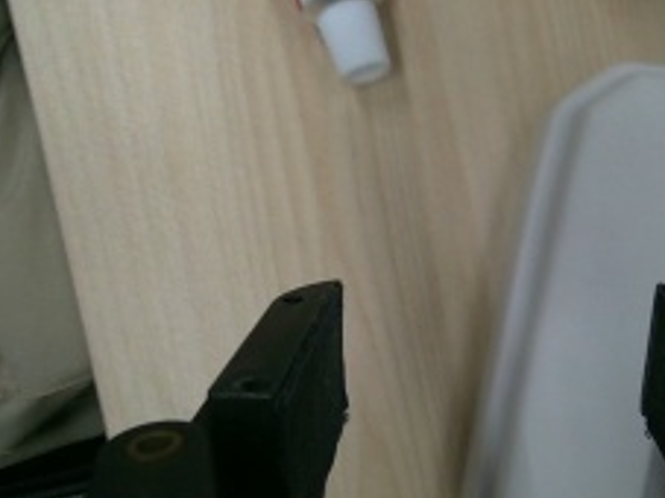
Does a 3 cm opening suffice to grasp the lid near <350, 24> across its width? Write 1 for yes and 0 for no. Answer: 1
